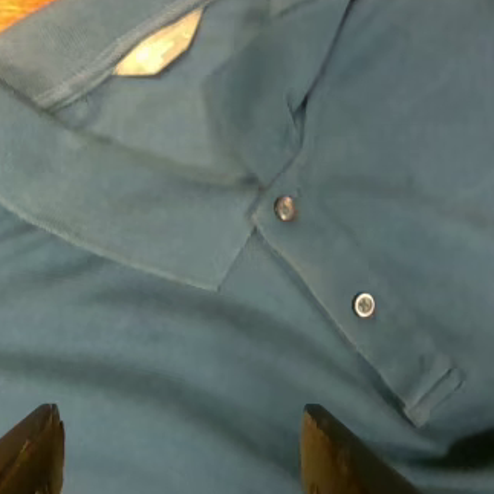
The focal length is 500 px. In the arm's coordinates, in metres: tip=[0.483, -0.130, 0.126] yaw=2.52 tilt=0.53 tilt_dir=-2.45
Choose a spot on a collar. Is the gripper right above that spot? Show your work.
Collar: at (152, 213)
Spot straight below the gripper: (139, 342)
Offset right in the image ~ 0.004 m
Offset up in the image ~ 0.060 m
Image right, in the arm's axes = (cos(yaw), sin(yaw)) = (cos(2.52), sin(2.52)) = (-0.813, 0.582)
Image up, in the arm's axes = (-sin(yaw), cos(yaw)) = (-0.582, -0.813)
Move = offset right * image right + offset up * image up = 0.004 * (-0.813, 0.582) + 0.060 * (-0.582, -0.813) = (-0.038, -0.046) m
New position = tip + move = (0.483, -0.130) + (-0.038, -0.046) = (0.445, -0.176) m
Length of the move = sqrt((-0.038)**2 + (-0.046)**2) = 0.060 m
Lined up (within 0.02 m)? 0.060 >= 0.02, so no
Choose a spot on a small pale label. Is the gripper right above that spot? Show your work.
Small pale label: at (165, 45)
Spot straight below the gripper: (139, 342)
Offset right in the image ~ 0.009 m
Offset up in the image ~ 0.140 m
Image right, in the arm's axes = (cos(yaw), sin(yaw)) = (cos(2.52), sin(2.52)) = (-0.813, 0.582)
Image up, in the arm's axes = (-sin(yaw), cos(yaw)) = (-0.582, -0.813)
Move = offset right * image right + offset up * image up = 0.009 * (-0.813, 0.582) + 0.140 * (-0.582, -0.813) = (-0.089, -0.109) m
New position = tip + move = (0.483, -0.130) + (-0.089, -0.109) = (0.394, -0.239) m
Length of the move = sqrt((-0.089)**2 + (-0.109)**2) = 0.141 m
Lined up (within 0.02 m)? 0.141 >= 0.02, so no
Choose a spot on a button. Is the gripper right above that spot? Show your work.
Button: at (285, 208)
Spot straight below the gripper: (139, 342)
Offset right in the image ~ 0.069 m
Offset up in the image ~ 0.064 m
Image right, in the arm's axes = (cos(yaw), sin(yaw)) = (cos(2.52), sin(2.52)) = (-0.813, 0.582)
Image up, in the arm's axes = (-sin(yaw), cos(yaw)) = (-0.582, -0.813)
Move = offset right * image right + offset up * image up = 0.069 * (-0.813, 0.582) + 0.064 * (-0.582, -0.813) = (-0.093, -0.012) m
New position = tip + move = (0.483, -0.130) + (-0.093, -0.012) = (0.390, -0.142) m
Length of the move = sqrt((-0.093)**2 + (-0.012)**2) = 0.094 m
Lined up (within 0.02 m)? 0.094 >= 0.02, so no
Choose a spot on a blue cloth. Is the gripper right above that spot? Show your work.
Blue cloth: at (445, 106)
Spot straight below the gripper: (139, 342)
Offset right in the image ~ 0.155 m
Offset up in the image ~ 0.121 m
Image right, in the arm's axes = (cos(yaw), sin(yaw)) = (cos(2.52), sin(2.52)) = (-0.813, 0.582)
Image up, in the arm's axes = (-sin(yaw), cos(yaw)) = (-0.582, -0.813)
Move = offset right * image right + offset up * image up = 0.155 * (-0.813, 0.582) + 0.121 * (-0.582, -0.813) = (-0.196, -0.008) m
New position = tip + move = (0.483, -0.130) + (-0.196, -0.008) = (0.287, -0.138) m
Length of the move = sqrt((-0.196)**2 + (-0.008)**2) = 0.196 m
Lined up (within 0.02 m)? 0.196 >= 0.02, so no
